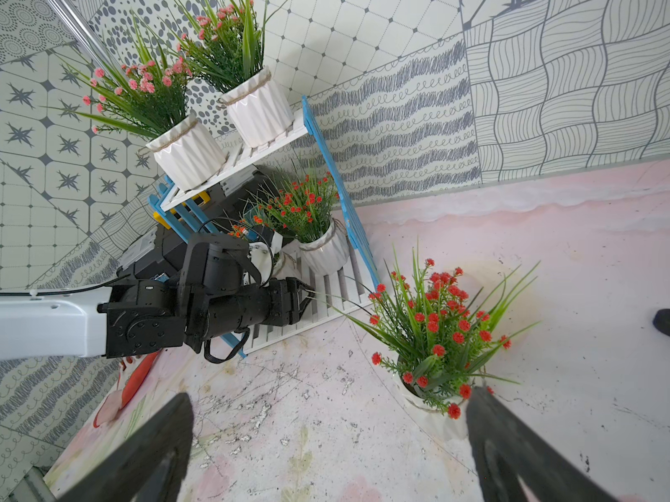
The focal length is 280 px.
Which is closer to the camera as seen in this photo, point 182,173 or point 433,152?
point 182,173

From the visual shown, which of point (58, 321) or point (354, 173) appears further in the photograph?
point (354, 173)

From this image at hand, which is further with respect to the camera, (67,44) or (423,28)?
(67,44)

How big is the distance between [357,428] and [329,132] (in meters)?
0.543

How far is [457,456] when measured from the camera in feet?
1.021

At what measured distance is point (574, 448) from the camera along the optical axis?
0.280 m

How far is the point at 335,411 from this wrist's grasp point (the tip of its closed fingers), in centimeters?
34.0

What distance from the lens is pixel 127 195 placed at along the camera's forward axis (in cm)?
74.4

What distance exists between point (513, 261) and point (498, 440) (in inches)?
16.70

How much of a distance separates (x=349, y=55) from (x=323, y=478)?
62.8 centimetres

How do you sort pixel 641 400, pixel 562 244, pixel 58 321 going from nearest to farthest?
pixel 58 321, pixel 641 400, pixel 562 244

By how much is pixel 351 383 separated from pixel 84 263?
0.690 m

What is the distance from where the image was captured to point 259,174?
2.142 feet

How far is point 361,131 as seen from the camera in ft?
2.015

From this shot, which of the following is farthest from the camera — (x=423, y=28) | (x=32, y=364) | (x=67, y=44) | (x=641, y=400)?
(x=67, y=44)

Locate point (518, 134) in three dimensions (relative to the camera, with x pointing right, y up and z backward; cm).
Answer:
(33.3, 19.8, -52.0)

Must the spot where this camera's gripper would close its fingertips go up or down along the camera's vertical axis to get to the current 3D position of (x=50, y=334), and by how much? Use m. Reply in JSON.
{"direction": "down", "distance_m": 0.026}

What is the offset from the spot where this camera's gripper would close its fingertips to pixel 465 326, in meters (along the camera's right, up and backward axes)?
(0.113, -0.011, -0.148)

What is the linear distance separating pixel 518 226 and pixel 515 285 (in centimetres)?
11.7

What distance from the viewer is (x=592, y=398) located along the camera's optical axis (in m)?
0.299

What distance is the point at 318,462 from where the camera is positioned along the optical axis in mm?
362

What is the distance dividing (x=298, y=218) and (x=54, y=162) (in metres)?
0.606

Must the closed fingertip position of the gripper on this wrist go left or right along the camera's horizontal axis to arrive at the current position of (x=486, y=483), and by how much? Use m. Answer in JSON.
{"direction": "right", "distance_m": 0.048}

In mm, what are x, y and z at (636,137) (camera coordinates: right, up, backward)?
(488, 173, -469)

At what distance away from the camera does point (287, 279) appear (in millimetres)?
434

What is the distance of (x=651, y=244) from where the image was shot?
37.5cm

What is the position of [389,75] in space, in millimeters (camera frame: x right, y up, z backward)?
(100, 306, -523)
